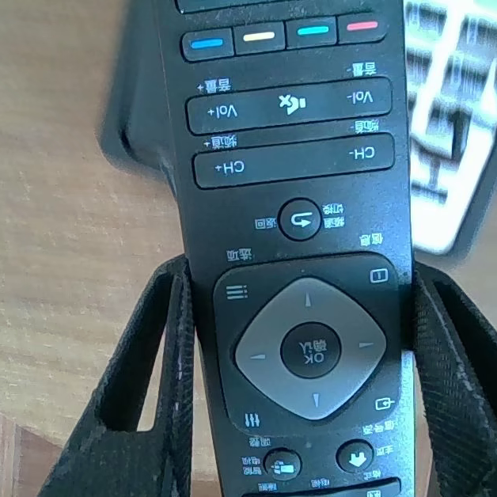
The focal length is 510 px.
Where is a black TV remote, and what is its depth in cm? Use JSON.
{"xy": [286, 84], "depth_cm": 10.4}
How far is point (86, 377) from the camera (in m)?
0.241
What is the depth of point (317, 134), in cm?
10.6
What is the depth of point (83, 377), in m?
0.242
